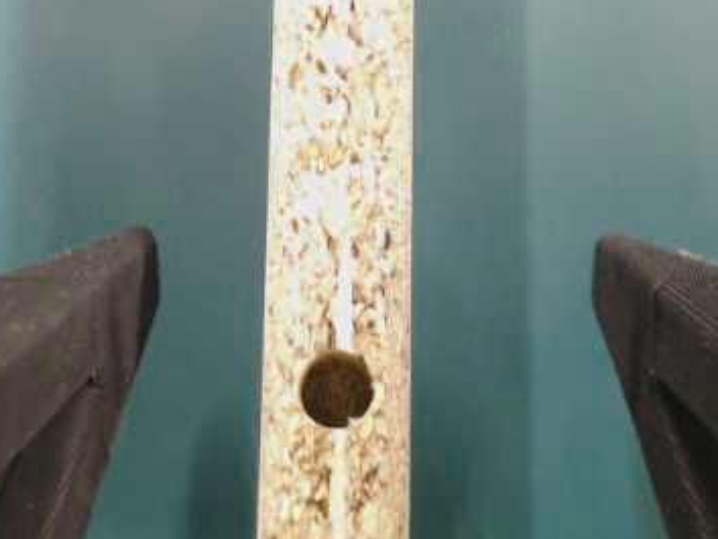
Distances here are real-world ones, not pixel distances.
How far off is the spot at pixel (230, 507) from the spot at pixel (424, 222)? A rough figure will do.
5 cm.
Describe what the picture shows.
A strip of speckled particle board with a dark hole in it stands between two dark gripper fingers, against a blue-green background.
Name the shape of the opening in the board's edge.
Round, with a small notch
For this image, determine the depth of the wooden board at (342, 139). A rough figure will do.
14 cm.
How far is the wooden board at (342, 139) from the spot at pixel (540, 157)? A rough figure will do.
6 cm.
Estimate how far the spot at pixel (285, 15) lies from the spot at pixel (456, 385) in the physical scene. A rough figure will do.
7 cm.
